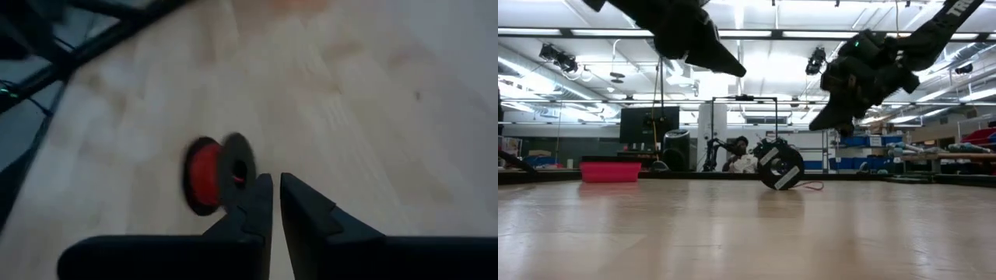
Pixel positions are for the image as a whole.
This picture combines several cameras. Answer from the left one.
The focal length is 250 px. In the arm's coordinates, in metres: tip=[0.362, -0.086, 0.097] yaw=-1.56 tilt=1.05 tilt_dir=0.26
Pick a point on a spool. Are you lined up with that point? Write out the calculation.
Spool: at (211, 175)
Spot straight below the gripper: (319, 243)
Error right in the image ≈ -0.063 m
Error up in the image ≈ 0.041 m
Image right, in the arm's axes = (cos(yaw), sin(yaw)) = (cos(-1.56), sin(-1.56)) = (0.011, -1.000)
Image up, in the arm's axes = (-sin(yaw), cos(yaw)) = (1.000, 0.011)
Move = error right · image right + error up · image up = -0.063 · (0.011, -1.000) + 0.041 · (1.000, 0.011) = (0.040, 0.063) m
Goal = tip + move = (0.362, -0.086) + (0.040, 0.063) = (0.402, -0.023) m
Length of the move = √(0.040² + 0.063²) = 0.075 m
Lined up (within 0.02 m)? 0.075 ≥ 0.02, so no
